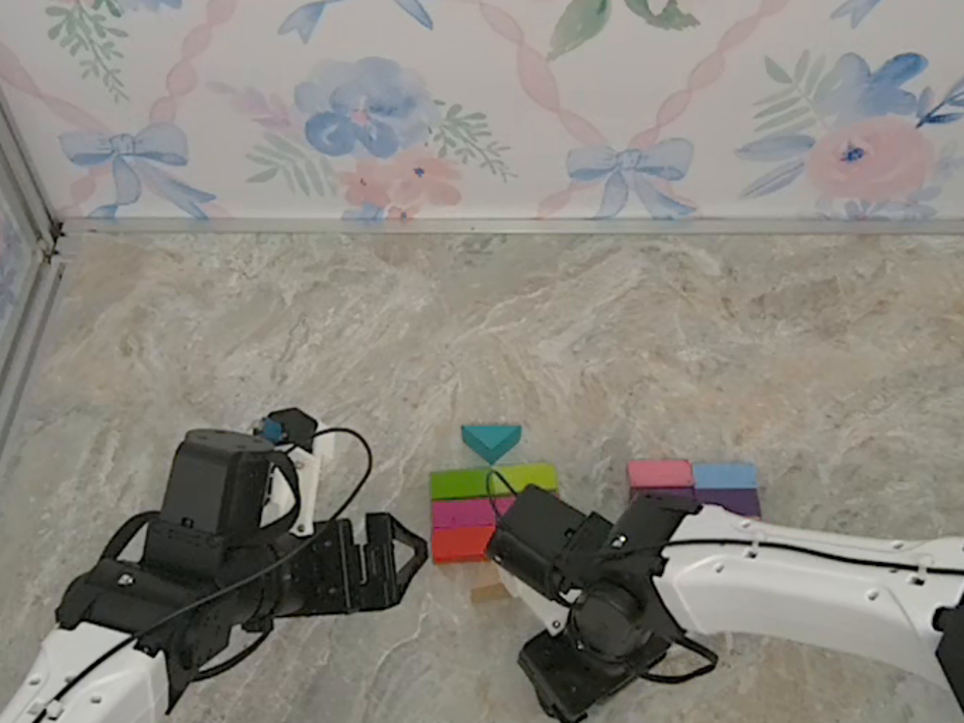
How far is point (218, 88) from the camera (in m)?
1.12
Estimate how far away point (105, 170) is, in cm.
121.1
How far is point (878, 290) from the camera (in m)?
1.18
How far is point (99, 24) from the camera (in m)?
1.07
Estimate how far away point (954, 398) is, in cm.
108.8
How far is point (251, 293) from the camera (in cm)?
117.5
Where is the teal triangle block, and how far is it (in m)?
(489, 442), 1.023 m
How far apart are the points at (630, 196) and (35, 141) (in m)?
0.68
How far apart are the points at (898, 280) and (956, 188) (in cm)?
14.7
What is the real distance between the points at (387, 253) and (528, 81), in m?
0.25
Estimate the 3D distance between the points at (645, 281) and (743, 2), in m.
0.32
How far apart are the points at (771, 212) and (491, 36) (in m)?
0.41
